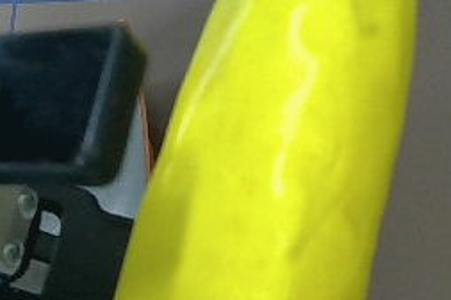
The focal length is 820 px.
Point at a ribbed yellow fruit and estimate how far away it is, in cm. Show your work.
Position in the image: (243, 286)
Edge pixels: (135, 225), (369, 266)
Apparent span = sqrt((369 - 135)^2 + (266 - 225)^2) = 238 px
True span: about 3.9 cm
Depth = focal length * true span / apparent span = 820 * 3.9 / 238 = 13.4 cm
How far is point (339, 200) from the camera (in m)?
0.128
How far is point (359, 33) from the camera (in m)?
0.132
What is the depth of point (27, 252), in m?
0.203
